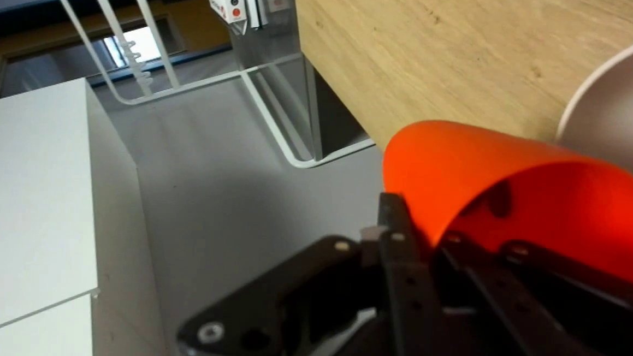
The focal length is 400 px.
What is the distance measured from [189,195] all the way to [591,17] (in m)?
1.050

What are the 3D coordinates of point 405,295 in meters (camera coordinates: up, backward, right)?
(-0.027, -0.092, 0.020)

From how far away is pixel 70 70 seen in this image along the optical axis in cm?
189.3

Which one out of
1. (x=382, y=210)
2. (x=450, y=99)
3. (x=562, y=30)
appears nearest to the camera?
(x=382, y=210)

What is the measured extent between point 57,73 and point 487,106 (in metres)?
2.075

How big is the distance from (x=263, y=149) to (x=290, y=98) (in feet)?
0.629

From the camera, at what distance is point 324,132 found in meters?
1.086

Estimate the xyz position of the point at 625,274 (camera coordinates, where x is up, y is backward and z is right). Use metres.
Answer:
(-0.037, -0.152, 0.119)

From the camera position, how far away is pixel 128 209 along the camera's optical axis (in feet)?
3.137

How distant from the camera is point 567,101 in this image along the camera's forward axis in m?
0.292

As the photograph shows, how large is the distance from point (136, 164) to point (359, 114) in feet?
2.848

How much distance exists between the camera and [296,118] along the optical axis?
1.188 metres

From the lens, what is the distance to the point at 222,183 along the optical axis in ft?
3.823

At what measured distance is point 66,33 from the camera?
2104 mm

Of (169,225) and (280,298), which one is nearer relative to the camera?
(280,298)

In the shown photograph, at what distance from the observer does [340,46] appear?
639mm

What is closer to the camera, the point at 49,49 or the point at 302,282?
the point at 302,282

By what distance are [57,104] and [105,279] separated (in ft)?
1.686

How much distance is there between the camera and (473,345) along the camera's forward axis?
84 mm

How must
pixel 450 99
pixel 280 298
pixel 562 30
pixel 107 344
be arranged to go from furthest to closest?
pixel 107 344, pixel 450 99, pixel 562 30, pixel 280 298

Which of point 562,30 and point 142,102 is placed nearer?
point 562,30

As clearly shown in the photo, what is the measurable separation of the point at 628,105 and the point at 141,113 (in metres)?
1.476

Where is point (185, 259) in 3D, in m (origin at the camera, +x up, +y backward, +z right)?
(-0.204, -1.002, -0.327)
